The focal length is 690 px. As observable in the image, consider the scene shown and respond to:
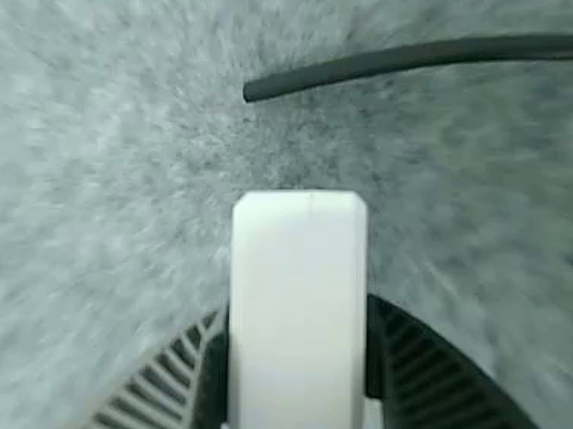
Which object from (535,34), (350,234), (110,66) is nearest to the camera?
(350,234)

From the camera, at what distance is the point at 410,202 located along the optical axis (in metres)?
0.16

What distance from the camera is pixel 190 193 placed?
7.08 inches

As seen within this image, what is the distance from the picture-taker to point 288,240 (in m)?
0.11

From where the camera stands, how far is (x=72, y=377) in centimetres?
19.4

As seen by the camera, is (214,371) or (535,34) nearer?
(214,371)

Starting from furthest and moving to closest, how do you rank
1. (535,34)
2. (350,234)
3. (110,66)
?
(110,66), (535,34), (350,234)

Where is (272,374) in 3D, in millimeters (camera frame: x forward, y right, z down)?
(110, -2, 25)

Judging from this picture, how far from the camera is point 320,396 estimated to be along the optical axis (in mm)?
109

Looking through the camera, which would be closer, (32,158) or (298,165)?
(298,165)

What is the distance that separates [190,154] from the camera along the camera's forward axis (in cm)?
17.9

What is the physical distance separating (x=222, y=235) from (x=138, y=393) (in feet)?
0.26

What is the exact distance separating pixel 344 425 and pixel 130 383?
0.03m

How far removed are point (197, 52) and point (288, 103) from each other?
28 millimetres

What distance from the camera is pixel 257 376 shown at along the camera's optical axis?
0.363 ft

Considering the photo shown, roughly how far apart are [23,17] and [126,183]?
56mm

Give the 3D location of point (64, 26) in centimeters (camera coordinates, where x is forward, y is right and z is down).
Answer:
(19.1, -6.0, -5.1)

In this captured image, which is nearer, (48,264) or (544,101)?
(544,101)

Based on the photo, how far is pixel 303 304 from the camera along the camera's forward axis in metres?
0.11

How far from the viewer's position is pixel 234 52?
0.572 feet

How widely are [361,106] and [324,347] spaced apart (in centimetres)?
7.3

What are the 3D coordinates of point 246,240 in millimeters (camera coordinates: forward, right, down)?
(109, -6, 4)

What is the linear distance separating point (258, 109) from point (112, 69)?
44 millimetres
